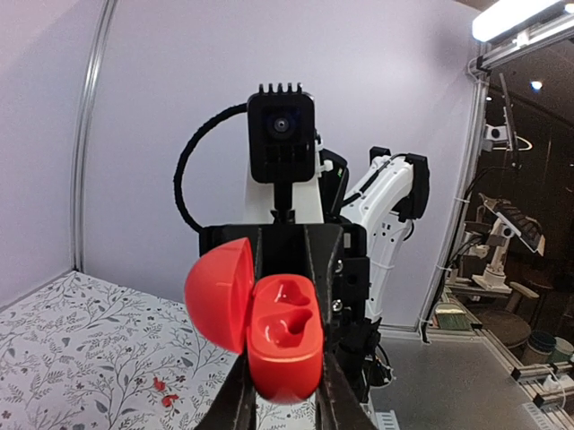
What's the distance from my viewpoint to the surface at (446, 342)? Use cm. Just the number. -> 70.6
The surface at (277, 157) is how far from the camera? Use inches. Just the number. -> 6.3
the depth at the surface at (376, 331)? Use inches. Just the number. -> 20.1
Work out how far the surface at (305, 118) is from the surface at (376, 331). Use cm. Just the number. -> 47.4
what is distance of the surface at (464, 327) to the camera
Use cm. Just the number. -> 79.2
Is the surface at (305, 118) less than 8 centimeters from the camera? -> no
